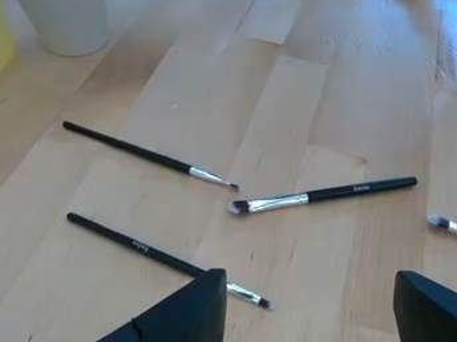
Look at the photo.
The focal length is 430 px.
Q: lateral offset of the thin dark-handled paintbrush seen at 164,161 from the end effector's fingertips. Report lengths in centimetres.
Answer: Left: 8.6 centimetres
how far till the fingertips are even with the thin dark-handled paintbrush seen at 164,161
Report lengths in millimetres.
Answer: 202 millimetres
